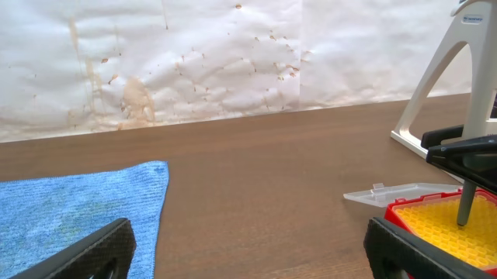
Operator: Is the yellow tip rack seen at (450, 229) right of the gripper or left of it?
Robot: Right.
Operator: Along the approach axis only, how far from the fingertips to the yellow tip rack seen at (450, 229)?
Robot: Approximately 117 millimeters.
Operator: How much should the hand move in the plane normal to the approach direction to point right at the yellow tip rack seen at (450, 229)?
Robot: 191 millimeters right, 109 millimeters down.
